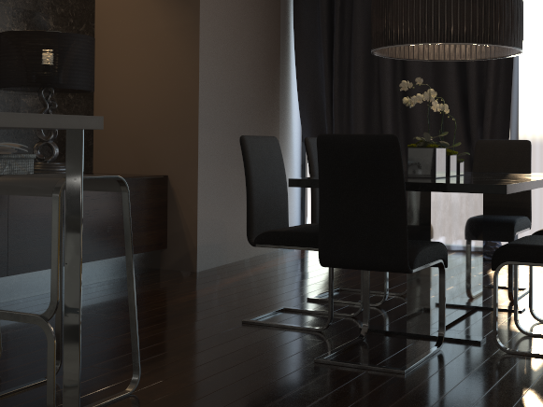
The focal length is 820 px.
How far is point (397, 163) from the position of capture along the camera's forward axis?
3.26 meters

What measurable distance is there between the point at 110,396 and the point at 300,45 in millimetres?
4807

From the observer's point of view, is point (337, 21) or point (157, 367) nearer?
point (157, 367)

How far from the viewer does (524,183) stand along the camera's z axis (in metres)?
3.60

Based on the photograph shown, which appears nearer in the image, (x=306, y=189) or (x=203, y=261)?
(x=203, y=261)

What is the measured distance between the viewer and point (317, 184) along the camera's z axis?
12.4 ft

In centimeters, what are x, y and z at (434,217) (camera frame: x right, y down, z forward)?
(78, 7, 392)

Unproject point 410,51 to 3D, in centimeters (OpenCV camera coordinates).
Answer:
(74, -80, 427)

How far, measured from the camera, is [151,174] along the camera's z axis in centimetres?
619

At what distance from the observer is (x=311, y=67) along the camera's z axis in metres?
7.35

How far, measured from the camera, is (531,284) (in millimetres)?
4232

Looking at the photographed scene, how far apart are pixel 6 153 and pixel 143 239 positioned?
1.20 m

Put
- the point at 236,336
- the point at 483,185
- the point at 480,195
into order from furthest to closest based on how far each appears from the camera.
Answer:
the point at 480,195 > the point at 236,336 > the point at 483,185

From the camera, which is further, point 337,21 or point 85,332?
point 337,21

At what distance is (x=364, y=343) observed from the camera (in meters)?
3.86

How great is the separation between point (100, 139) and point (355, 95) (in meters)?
2.13

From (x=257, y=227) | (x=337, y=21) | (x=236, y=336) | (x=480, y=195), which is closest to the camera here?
(x=236, y=336)

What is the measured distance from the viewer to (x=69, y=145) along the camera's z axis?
2.68 m

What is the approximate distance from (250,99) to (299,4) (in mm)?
1243

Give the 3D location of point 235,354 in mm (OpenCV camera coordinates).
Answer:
(-153, 654, 3697)

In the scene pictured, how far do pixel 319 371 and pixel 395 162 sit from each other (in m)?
0.90

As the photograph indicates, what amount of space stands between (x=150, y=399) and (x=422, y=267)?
121 cm

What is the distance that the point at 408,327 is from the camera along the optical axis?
3975 mm
